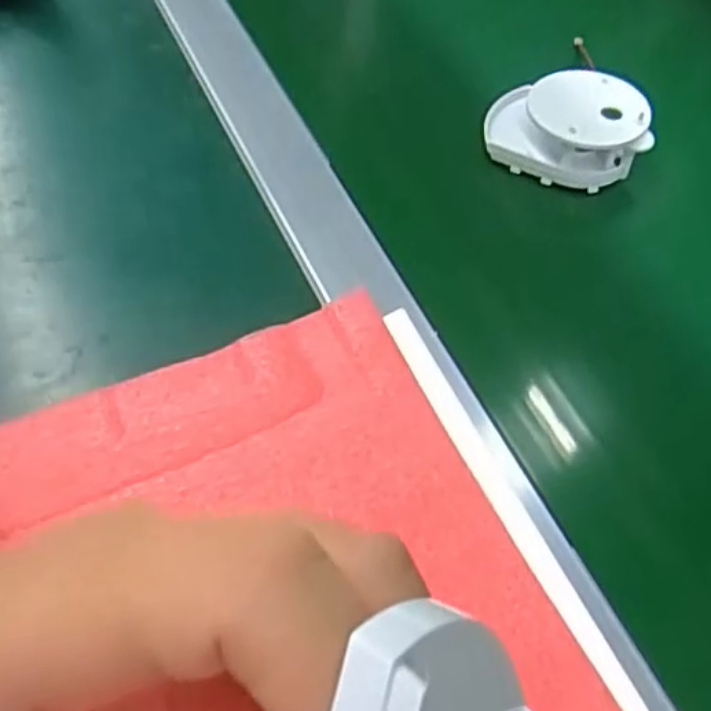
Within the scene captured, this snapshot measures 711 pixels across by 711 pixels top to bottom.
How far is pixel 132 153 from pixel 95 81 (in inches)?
2.86

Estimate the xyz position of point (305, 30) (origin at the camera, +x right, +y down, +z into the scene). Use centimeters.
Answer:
(-5.2, -34.6, 90.5)

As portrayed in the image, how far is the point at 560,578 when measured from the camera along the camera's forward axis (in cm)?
28.6

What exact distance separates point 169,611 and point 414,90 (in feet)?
3.243

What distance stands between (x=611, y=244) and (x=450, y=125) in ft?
0.815

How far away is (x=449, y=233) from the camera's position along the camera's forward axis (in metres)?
1.105

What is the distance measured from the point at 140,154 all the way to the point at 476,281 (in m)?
0.705

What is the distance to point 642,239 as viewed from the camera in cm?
93.6

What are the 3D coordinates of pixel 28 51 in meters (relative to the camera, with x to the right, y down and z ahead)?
(-0.198, -0.184, 0.520)

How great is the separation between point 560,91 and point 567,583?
273 millimetres

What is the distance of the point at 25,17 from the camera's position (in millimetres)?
544

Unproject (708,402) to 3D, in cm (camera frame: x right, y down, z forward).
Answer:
(40.1, 5.3, 91.1)

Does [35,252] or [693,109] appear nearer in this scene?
[35,252]

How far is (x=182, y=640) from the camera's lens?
0.329 feet

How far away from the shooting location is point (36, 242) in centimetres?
41.6

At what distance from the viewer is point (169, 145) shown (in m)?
0.457

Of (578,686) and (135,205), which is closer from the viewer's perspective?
(578,686)

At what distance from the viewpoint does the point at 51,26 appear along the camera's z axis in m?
0.534

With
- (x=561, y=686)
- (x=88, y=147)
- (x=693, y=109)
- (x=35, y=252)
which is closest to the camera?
(x=561, y=686)

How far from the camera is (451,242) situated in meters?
1.111

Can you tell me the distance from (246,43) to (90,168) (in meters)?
0.137

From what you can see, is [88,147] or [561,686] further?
[88,147]

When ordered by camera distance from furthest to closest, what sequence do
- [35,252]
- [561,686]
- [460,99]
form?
[460,99] → [35,252] → [561,686]
